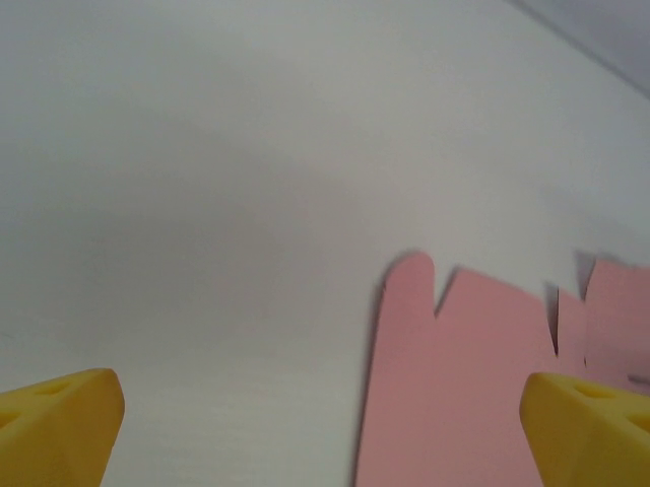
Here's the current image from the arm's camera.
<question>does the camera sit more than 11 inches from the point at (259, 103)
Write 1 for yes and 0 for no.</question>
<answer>0</answer>
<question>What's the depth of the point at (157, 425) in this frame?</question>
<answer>approx. 6.0 inches</answer>
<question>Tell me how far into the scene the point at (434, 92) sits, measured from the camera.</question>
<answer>approx. 11.8 inches</answer>
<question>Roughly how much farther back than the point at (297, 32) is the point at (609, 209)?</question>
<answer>approx. 5.1 inches</answer>
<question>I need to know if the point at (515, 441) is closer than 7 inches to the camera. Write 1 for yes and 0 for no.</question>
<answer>0</answer>
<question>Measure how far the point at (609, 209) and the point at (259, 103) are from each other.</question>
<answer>approx. 13.9 inches</answer>
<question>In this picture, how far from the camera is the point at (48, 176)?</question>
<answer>approx. 6.3 inches</answer>
